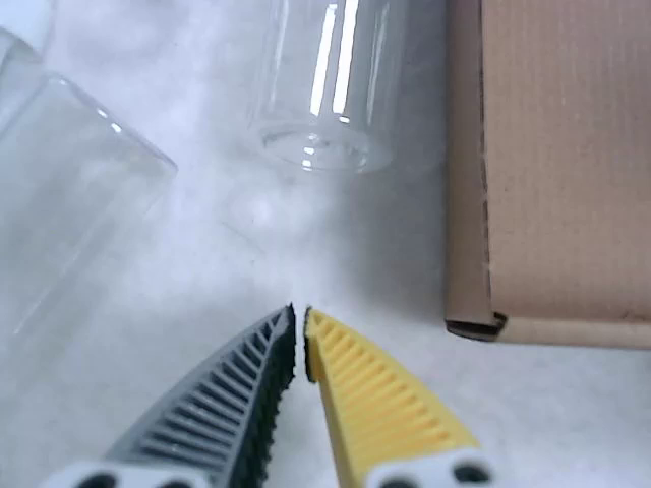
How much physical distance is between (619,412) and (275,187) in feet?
0.434

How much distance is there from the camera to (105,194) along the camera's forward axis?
162mm

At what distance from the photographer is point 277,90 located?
16.6cm

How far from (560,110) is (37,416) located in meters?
0.203

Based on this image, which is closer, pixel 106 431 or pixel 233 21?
pixel 106 431

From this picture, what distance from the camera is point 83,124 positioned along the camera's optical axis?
168mm

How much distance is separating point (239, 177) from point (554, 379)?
123mm

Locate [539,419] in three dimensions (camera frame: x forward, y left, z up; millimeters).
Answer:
(144, -67, -55)

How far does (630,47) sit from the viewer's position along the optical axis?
0.160 m

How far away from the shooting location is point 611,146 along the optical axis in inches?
6.06

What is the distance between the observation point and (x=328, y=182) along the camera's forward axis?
0.159 metres

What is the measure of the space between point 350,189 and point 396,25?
2.52 inches

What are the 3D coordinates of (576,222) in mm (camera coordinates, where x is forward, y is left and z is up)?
(151, -82, 7)

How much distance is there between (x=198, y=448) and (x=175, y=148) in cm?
11.0

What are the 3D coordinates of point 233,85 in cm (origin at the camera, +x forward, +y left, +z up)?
(16.7, 3.4, 5.8)

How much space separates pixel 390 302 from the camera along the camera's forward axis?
0.151 m

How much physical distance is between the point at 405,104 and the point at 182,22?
0.089 meters

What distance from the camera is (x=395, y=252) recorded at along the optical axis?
0.154 meters

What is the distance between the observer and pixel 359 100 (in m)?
0.164

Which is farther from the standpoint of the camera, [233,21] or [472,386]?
[233,21]
